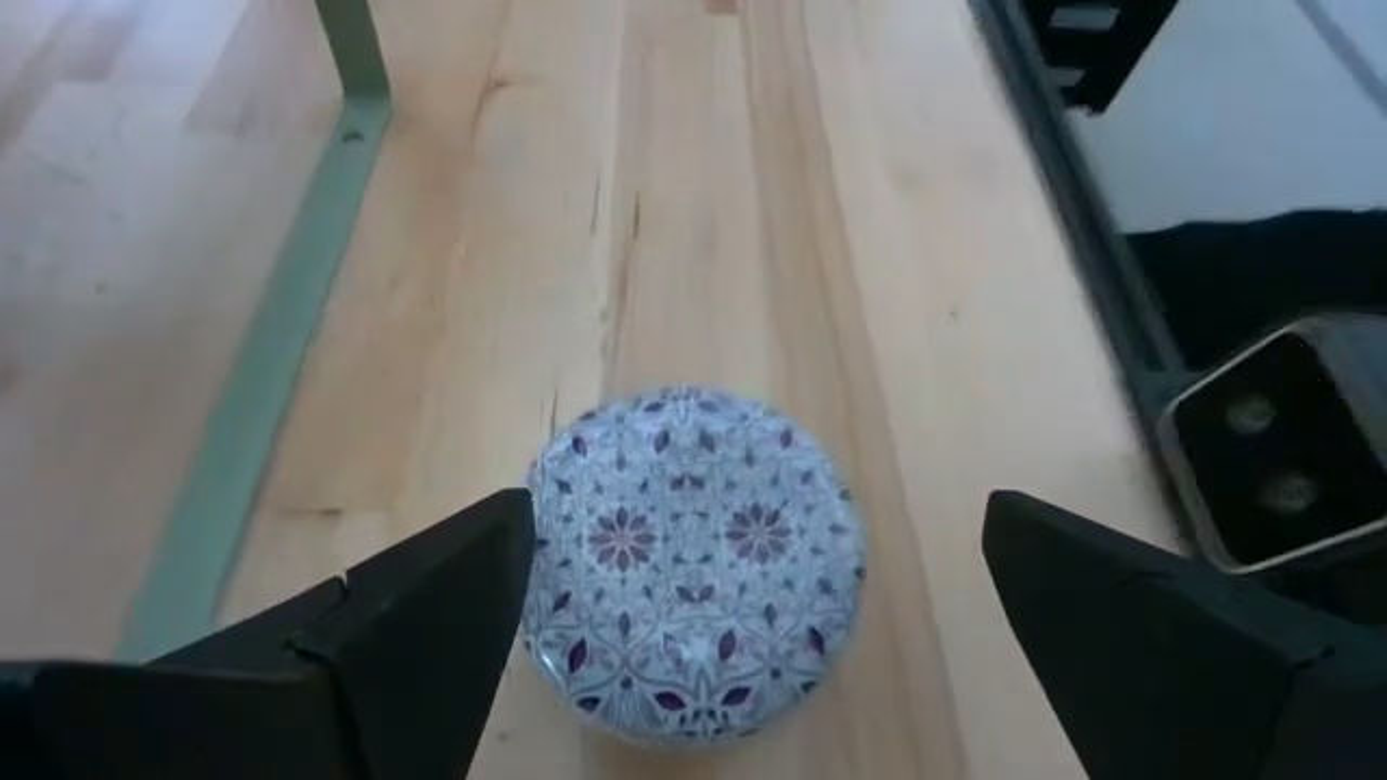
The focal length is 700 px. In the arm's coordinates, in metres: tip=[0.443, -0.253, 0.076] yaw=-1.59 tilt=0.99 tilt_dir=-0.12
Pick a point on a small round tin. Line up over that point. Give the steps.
Small round tin: pixel (694, 568)
Spot straight below the gripper: (753, 542)
Offset right in the image: about -0.010 m
Offset up in the image: about -0.004 m
Image right, in the arm's axes = (cos(yaw), sin(yaw)) = (cos(-1.59), sin(-1.59)) = (-0.019, -1.000)
Image up, in the arm's axes = (-sin(yaw), cos(yaw)) = (1.000, -0.019)
Move = offset right * image right + offset up * image up = -0.010 * (-0.019, -1.000) + (-0.004) * (1.000, -0.019) = (-0.004, 0.010) m
Goal = tip + move = (0.443, -0.253) + (-0.004, 0.010) = (0.439, -0.243) m
Distance to move = sqrt((-0.004)^2 + 0.010^2) = 0.011 m
Already lined up (within 0.02 m)? 0.011 < 0.02, so yes
